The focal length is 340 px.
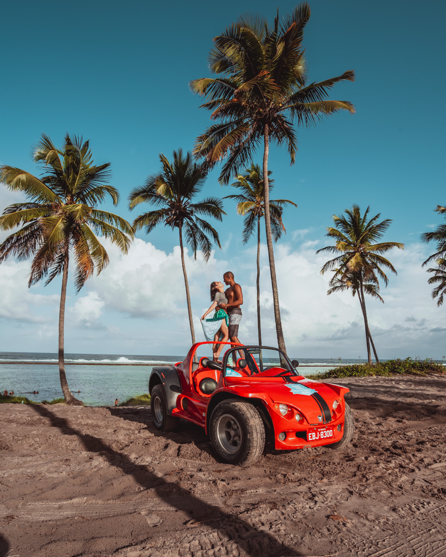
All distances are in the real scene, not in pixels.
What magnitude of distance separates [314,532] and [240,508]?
0.68 meters

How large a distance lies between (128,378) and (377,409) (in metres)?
25.9

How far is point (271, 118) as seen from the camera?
43.4 ft

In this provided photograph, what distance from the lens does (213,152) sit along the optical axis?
12484mm

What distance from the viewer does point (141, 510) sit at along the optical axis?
2.97 metres

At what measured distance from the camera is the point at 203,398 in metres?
5.15

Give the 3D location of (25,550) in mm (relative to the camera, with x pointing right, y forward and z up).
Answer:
(-1347, 2330, -1861)

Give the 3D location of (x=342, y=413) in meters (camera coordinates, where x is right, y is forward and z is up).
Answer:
(1.53, 4.37, -1.73)

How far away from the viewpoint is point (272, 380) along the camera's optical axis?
4.72 metres

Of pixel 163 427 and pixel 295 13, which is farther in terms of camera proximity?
pixel 295 13

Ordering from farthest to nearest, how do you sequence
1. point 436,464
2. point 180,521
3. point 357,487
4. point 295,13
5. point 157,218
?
point 157,218, point 295,13, point 436,464, point 357,487, point 180,521

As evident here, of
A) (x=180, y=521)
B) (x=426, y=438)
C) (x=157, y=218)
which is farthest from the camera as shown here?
(x=157, y=218)

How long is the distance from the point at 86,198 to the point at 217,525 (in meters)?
14.6

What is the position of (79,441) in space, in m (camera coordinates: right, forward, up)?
(-2.30, 5.46, -2.61)

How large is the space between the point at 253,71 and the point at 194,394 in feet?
39.0

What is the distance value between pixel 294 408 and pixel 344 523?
1.32 metres

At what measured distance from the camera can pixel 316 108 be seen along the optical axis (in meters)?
12.7

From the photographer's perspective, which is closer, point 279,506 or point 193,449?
point 279,506

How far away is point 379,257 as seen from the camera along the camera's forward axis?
23984 mm

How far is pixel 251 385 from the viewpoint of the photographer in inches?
170

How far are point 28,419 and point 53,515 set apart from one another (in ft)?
17.5

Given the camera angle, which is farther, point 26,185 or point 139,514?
point 26,185

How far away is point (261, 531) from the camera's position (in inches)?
102
